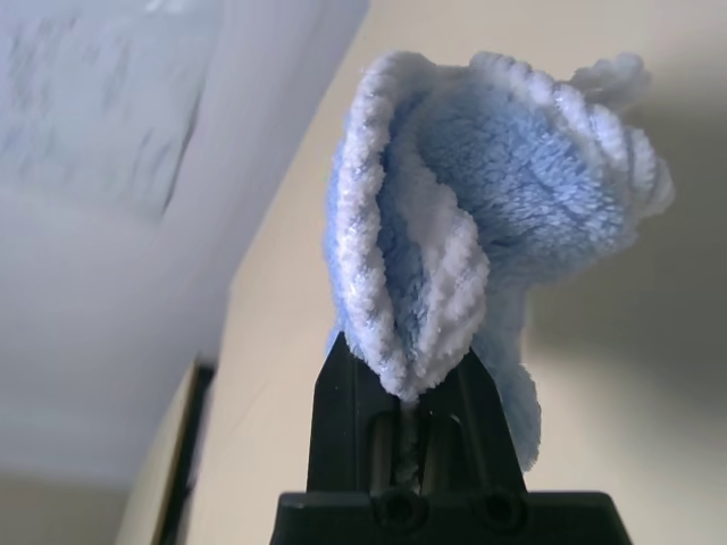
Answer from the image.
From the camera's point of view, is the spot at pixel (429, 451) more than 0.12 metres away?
No
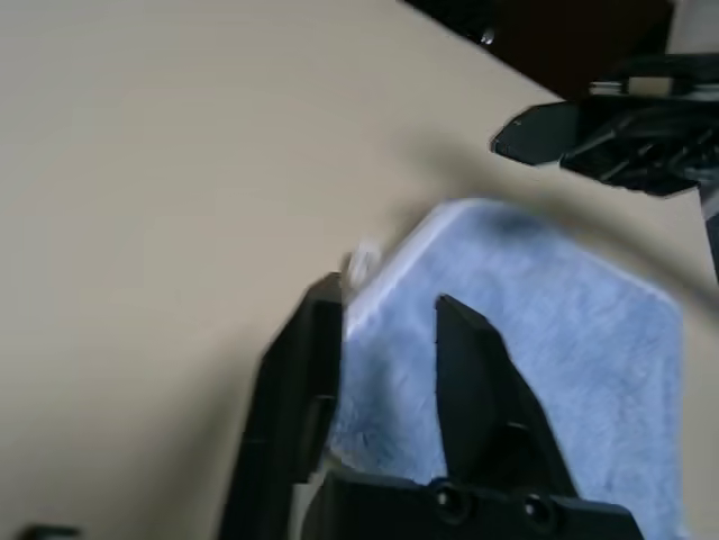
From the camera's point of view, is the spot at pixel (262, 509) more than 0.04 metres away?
Yes
